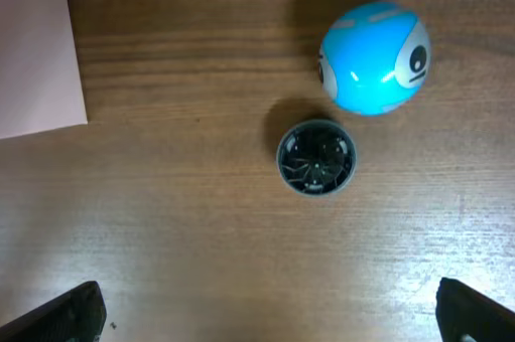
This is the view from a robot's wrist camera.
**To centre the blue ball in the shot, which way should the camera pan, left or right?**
right

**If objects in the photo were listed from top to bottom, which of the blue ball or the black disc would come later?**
the black disc

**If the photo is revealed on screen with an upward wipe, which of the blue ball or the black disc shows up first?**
the black disc

